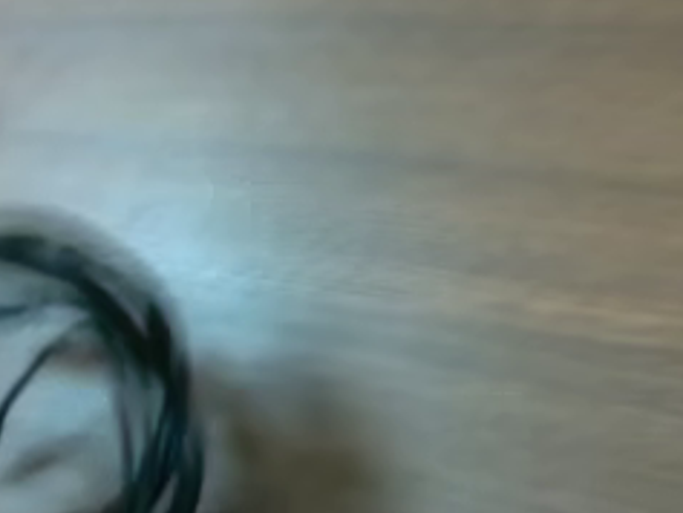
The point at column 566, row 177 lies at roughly 32 centimeters from the camera.
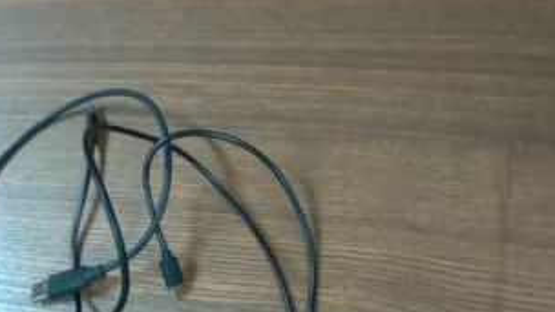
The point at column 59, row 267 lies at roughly 34 centimeters from the camera.
